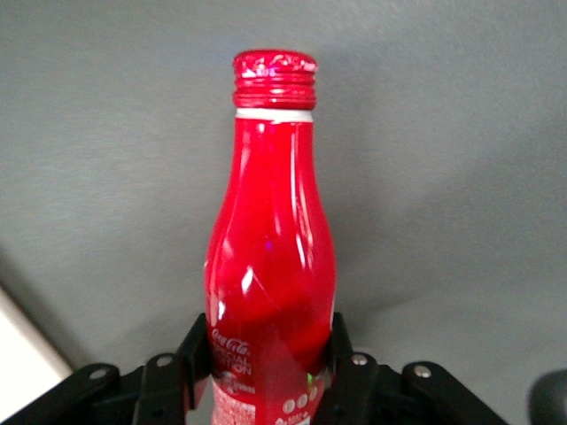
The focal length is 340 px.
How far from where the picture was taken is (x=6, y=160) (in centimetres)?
15.8

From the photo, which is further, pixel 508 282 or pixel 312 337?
pixel 508 282

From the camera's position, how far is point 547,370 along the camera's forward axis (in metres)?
0.18

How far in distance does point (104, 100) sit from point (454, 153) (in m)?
0.16

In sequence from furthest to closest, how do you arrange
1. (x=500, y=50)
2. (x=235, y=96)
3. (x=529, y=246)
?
(x=529, y=246) > (x=500, y=50) > (x=235, y=96)

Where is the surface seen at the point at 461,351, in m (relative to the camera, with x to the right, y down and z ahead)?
(0.090, 0.071, 0.175)

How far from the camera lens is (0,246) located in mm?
169

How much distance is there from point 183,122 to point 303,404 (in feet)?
0.41

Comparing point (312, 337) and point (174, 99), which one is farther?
point (174, 99)

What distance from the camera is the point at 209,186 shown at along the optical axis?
0.517 ft

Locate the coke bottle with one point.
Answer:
(270, 257)

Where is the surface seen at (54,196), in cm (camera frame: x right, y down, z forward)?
(-11.1, -0.8, 16.2)

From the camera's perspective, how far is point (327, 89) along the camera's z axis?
0.477 ft

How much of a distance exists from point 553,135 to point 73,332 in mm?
252

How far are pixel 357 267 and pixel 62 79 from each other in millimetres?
159

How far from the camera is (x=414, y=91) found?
0.473 feet

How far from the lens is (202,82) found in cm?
14.6

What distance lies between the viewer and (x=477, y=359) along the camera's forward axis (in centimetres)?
17.6

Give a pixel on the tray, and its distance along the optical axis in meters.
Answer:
(23, 358), 0.182 meters
